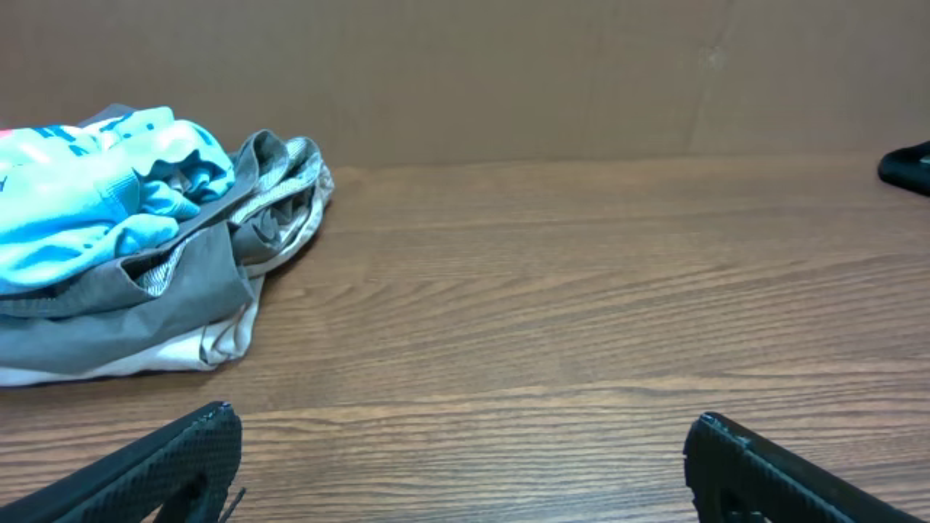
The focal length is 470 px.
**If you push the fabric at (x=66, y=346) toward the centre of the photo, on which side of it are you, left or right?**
Left.

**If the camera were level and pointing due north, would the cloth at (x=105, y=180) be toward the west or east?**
West.

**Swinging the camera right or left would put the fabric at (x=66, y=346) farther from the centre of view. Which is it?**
Right.

